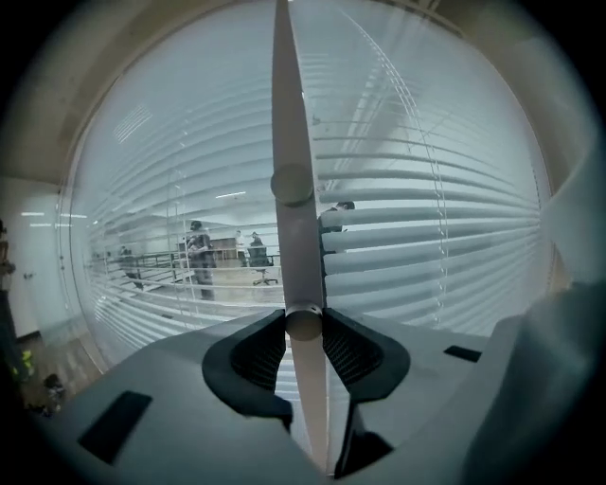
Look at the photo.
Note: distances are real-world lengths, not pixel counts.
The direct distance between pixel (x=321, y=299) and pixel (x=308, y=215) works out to 0.059 m.
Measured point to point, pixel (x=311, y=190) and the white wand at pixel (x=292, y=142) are 0.042 m apart.
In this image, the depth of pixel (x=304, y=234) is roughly 0.095 m.
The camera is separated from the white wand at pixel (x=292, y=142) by 0.092 m.
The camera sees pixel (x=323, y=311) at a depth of 0.092 m.
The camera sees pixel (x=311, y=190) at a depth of 0.089 m.
